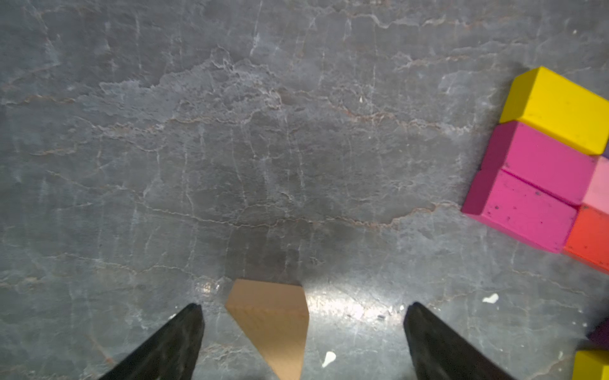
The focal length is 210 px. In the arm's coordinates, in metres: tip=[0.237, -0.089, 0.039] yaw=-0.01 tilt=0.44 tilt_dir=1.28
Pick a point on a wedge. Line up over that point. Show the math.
Wedge: pixel (272, 324)
Where the gripper would land: (296, 283)
Error right in the picture ≈ -0.014 m
Error up in the picture ≈ -0.008 m
Picture right, in the arm's axes = (cos(yaw), sin(yaw)) = (cos(-0.01), sin(-0.01)) = (1.000, -0.010)
Picture up, in the arm's axes = (-sin(yaw), cos(yaw)) = (0.010, 1.000)
Move = error right × picture right + error up × picture up = -0.014 × (1.000, -0.010) + (-0.008) × (0.010, 1.000) = (-0.014, -0.008) m
New position = tip + move = (0.237, -0.089) + (-0.014, -0.008) = (0.223, -0.097) m
Distance to move = √((-0.014)² + (-0.008)²) = 0.016 m
Lined up before the move (within 0.02 m)? 0.016 < 0.02, so yes
